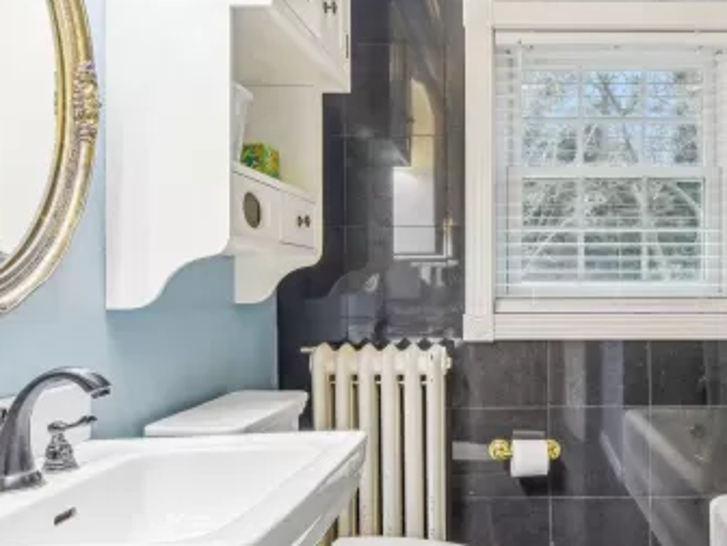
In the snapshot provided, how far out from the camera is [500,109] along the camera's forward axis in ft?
7.32

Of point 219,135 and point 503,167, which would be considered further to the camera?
point 503,167

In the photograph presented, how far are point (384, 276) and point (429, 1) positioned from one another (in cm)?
88

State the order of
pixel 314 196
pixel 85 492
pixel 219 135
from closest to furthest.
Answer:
1. pixel 85 492
2. pixel 219 135
3. pixel 314 196

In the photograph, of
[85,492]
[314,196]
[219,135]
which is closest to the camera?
[85,492]

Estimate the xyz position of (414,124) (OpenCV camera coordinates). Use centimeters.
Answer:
(18, -47, 225)

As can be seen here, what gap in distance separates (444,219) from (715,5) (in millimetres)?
1087

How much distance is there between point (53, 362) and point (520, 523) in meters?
1.42

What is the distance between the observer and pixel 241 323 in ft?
6.92

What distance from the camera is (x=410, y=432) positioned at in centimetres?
209

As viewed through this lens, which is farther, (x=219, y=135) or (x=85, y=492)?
(x=219, y=135)

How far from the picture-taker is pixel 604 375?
209 cm

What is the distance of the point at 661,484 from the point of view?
80.6 inches

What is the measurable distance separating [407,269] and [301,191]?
0.46 metres

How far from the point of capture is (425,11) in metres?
2.26

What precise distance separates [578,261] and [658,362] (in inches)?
16.2

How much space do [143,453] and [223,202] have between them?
0.49 meters

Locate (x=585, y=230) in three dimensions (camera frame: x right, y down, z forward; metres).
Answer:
(0.72, -0.14, 2.19)

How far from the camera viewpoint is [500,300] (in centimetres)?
219

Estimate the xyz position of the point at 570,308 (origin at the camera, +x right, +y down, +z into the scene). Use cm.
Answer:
(65, 11, 212)

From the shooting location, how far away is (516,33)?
2.20 meters

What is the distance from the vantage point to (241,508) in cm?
113
